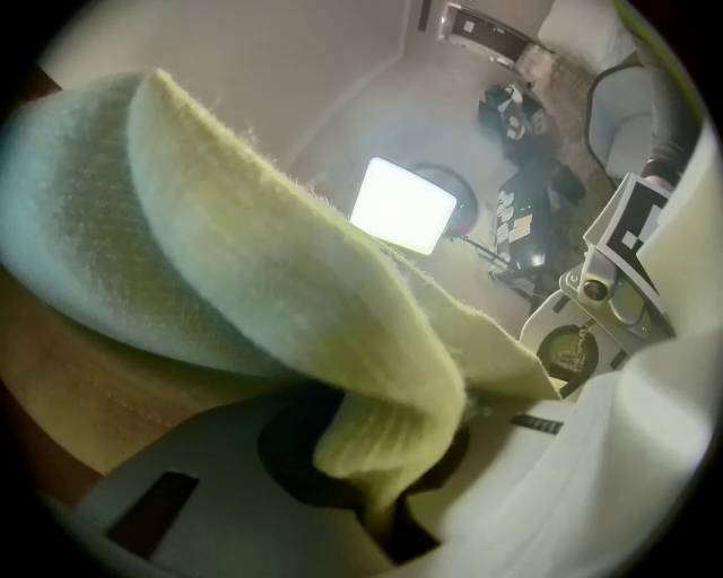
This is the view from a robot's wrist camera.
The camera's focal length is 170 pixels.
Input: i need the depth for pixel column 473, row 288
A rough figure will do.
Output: Roughly 123 centimeters
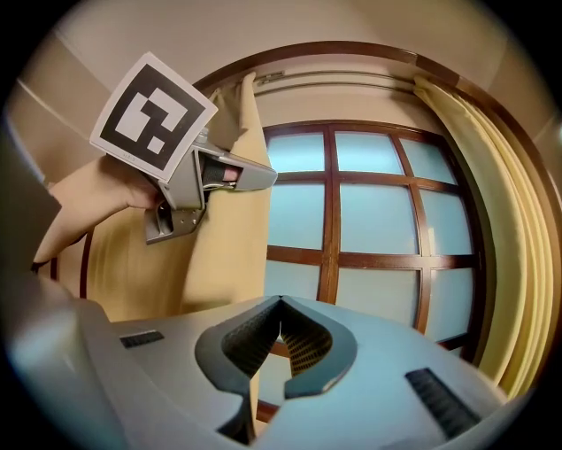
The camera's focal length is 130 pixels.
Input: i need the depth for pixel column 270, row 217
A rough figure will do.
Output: Roughly 43 centimeters
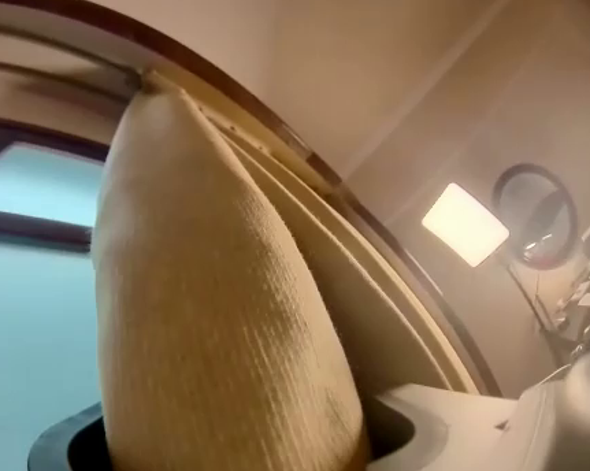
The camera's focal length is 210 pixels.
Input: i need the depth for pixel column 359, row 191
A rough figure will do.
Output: Roughly 201 centimeters
